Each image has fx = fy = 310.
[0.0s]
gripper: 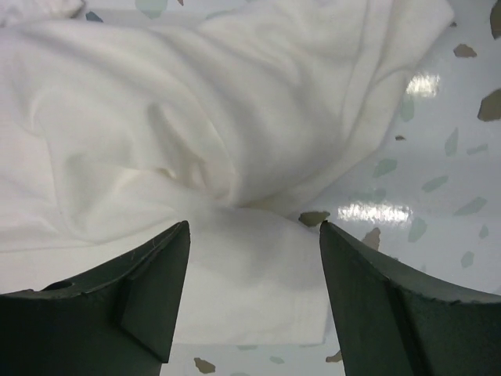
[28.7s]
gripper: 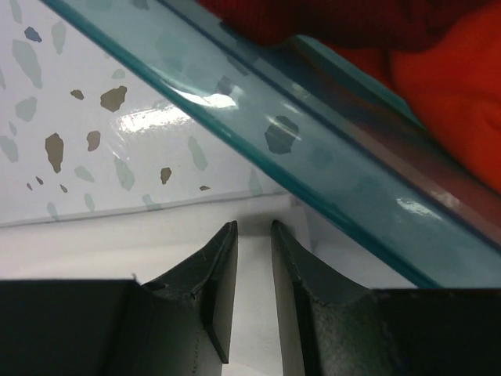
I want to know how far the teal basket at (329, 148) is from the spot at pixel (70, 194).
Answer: roughly 19 centimeters
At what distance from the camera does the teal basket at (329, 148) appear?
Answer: roughly 5 centimeters
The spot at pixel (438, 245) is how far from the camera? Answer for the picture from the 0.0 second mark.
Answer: roughly 19 centimeters
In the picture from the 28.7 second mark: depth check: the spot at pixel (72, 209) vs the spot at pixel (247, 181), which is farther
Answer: the spot at pixel (72, 209)
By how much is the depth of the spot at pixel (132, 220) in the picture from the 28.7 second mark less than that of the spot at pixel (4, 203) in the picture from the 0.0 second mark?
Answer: 6 centimeters
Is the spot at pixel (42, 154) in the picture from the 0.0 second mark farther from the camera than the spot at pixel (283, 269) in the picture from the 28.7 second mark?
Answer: yes
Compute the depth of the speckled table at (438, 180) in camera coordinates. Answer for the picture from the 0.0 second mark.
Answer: roughly 18 centimeters
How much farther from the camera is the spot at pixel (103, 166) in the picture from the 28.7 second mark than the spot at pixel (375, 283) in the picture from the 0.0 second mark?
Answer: 9 centimeters
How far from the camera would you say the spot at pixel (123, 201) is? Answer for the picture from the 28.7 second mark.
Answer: roughly 18 centimeters
